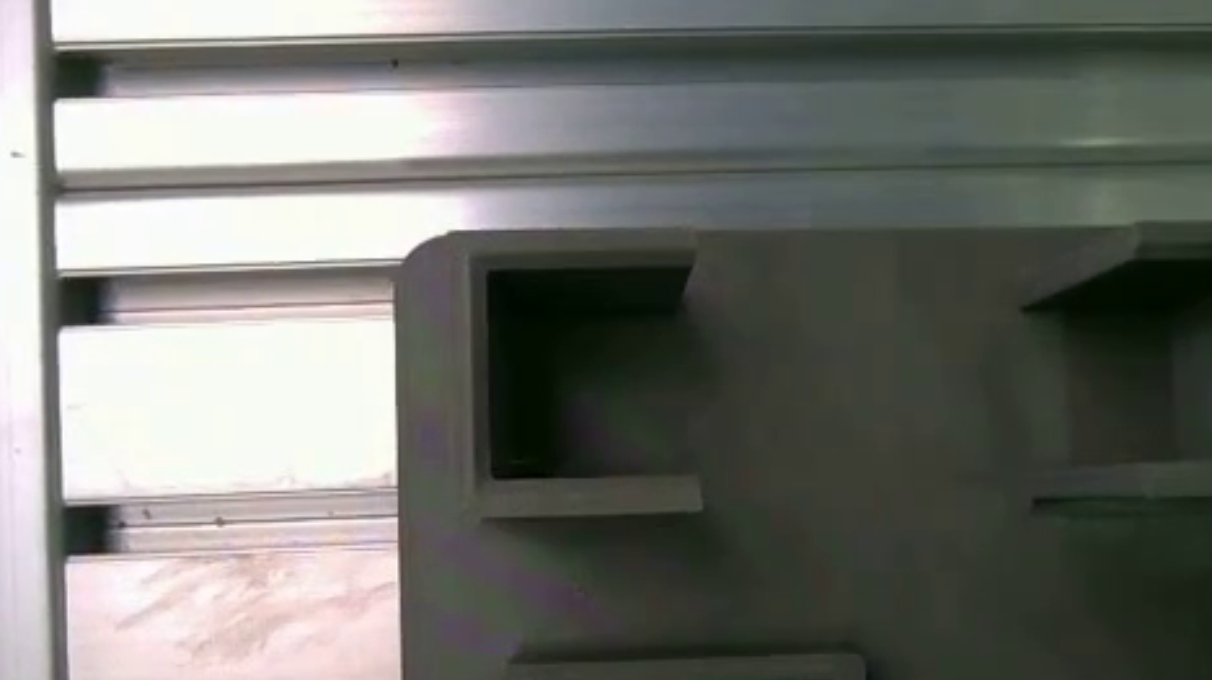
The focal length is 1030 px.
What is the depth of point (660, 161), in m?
0.183
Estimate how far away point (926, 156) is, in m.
0.185
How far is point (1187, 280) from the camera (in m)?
0.155
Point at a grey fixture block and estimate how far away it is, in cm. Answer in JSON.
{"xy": [1210, 345], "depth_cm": 16.7}
